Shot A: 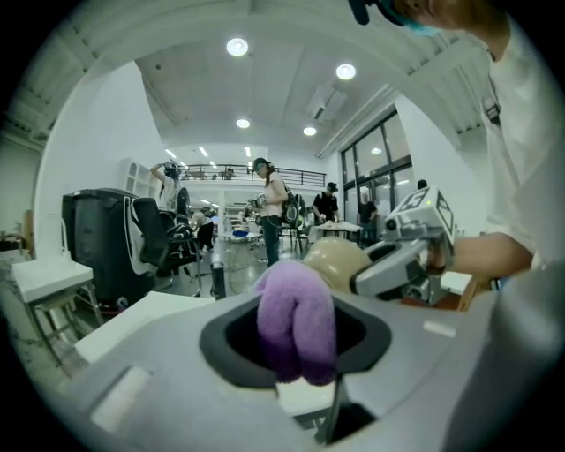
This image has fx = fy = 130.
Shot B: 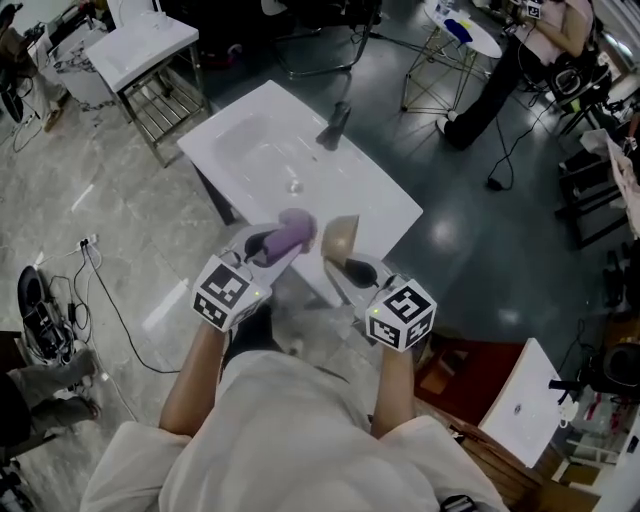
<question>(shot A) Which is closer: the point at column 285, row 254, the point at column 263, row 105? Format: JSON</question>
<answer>{"value": "point at column 285, row 254"}</answer>
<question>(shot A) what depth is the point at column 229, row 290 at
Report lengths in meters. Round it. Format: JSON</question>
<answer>{"value_m": 1.4}</answer>
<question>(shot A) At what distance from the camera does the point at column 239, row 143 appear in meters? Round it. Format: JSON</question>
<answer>{"value_m": 5.7}</answer>
